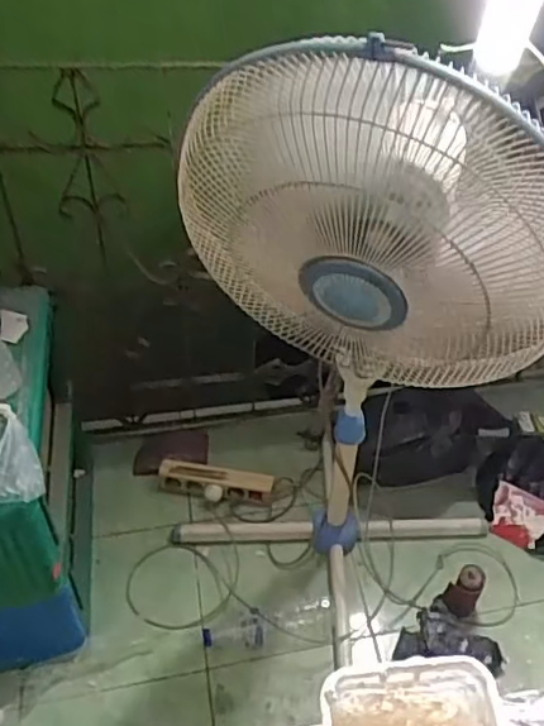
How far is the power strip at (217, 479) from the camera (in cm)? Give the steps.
Edge pixels: (157, 471), (272, 490)
Real span ~ 23.5 cm
Apparent span = sqrt((272 - 157)**2 + (490 - 471)**2) = 117 px
Focal length ~ 730 px
Distance from the camera = focal length * real span / apparent span = 730 * 23.5 / 117 = 146.6 cm
